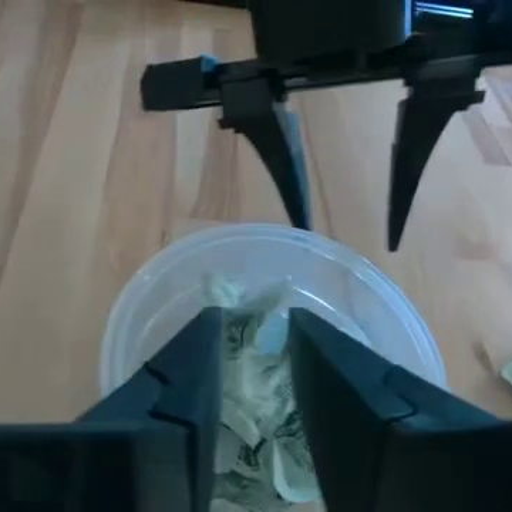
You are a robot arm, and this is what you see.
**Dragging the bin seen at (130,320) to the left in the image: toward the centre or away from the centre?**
away from the centre

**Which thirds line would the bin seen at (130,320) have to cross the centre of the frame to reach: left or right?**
right

